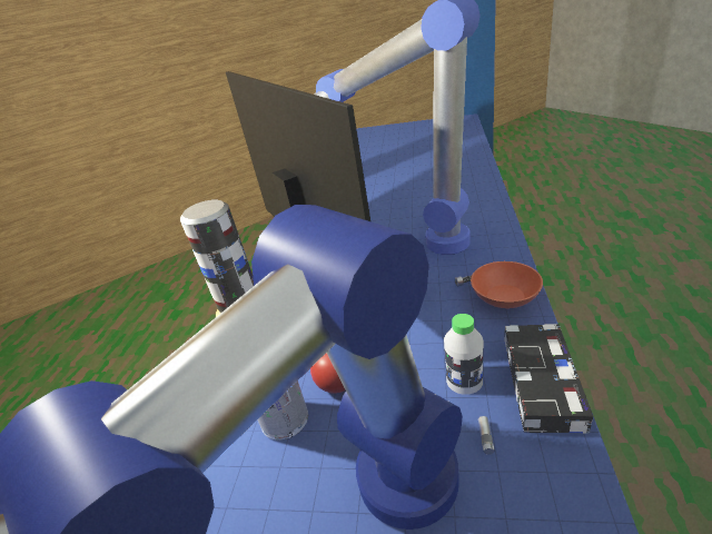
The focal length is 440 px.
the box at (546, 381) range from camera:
625 mm
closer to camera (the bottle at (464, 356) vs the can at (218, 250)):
the can
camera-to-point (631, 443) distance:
1456 mm
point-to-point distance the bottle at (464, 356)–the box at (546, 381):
120 mm
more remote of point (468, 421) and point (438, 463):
point (468, 421)
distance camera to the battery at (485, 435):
594 mm
